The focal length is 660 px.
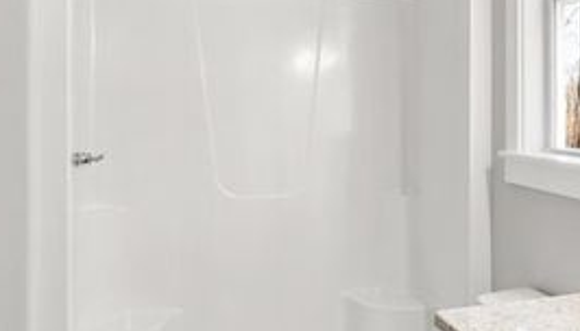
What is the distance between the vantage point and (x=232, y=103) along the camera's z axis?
289 cm

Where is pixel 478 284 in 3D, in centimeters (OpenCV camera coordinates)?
(67, 42, 225)

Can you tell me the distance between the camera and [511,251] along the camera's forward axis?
2.10 m

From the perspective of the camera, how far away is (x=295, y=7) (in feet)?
9.44

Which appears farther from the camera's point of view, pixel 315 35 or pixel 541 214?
pixel 315 35

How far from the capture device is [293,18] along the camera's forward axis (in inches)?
113

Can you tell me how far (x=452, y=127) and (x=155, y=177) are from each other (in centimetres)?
123

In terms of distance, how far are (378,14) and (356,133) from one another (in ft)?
1.79

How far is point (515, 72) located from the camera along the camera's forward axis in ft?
6.52

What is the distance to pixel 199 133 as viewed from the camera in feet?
9.42

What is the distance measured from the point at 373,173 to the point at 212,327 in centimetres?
94

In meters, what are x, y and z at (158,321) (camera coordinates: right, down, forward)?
(-0.49, 0.61, 2.78)

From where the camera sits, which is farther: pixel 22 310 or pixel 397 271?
pixel 397 271

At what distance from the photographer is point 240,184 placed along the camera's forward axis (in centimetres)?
291

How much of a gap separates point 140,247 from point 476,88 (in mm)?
1502

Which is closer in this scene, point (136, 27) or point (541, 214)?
point (541, 214)

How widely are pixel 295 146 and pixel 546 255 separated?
1329 millimetres

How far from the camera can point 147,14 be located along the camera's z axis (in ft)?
9.17

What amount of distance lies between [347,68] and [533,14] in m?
1.09

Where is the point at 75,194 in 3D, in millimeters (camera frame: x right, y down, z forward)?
(-757, 106, 2668)

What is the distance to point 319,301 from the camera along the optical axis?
297cm
